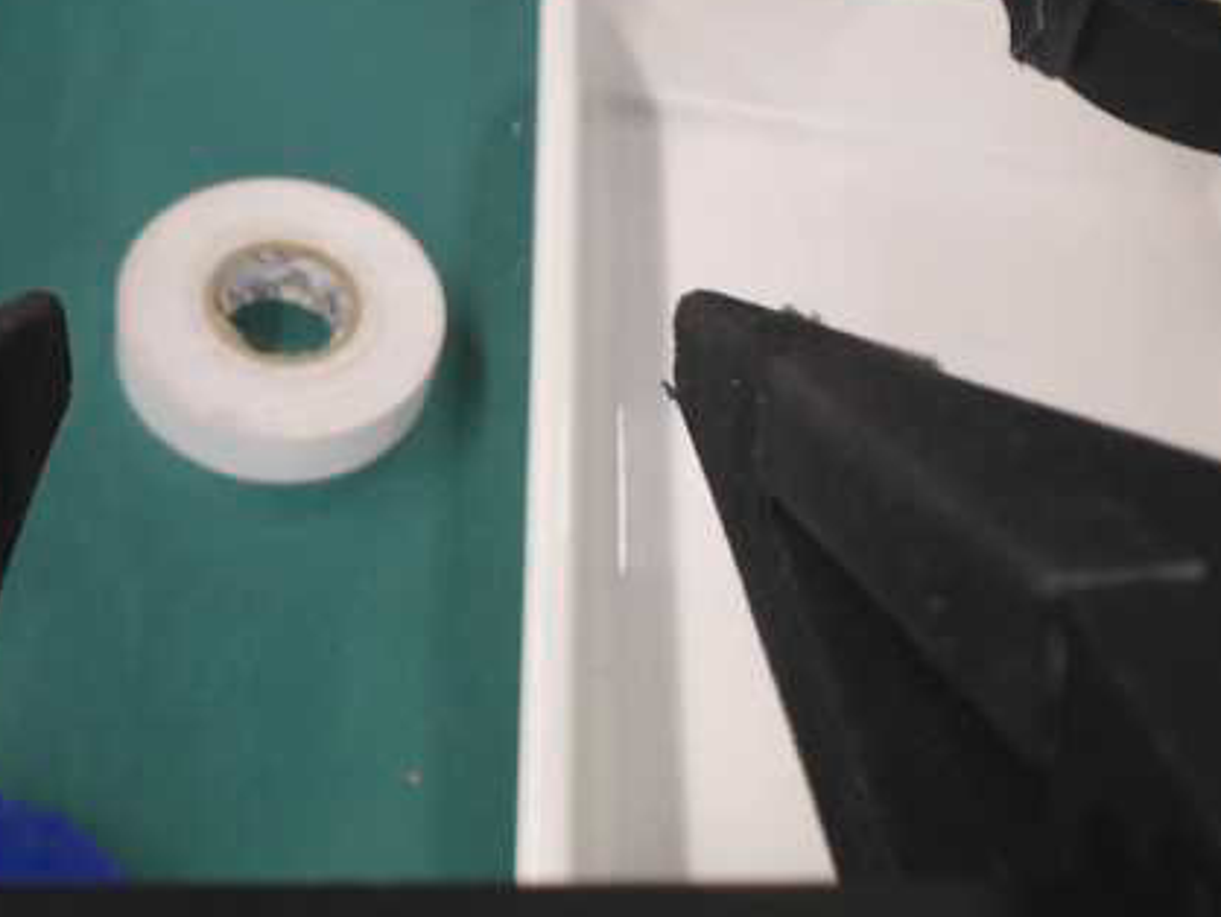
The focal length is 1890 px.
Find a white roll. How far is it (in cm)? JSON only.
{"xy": [264, 416], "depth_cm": 41.8}
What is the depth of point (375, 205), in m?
0.485
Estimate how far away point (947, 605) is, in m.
0.100
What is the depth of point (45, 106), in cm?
49.1
